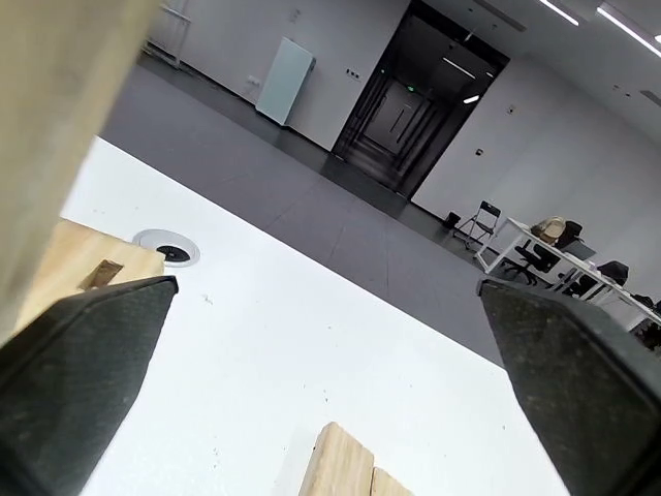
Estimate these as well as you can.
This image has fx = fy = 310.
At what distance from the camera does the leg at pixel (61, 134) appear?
3.2 in
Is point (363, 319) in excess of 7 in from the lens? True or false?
true
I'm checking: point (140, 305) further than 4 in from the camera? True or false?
false
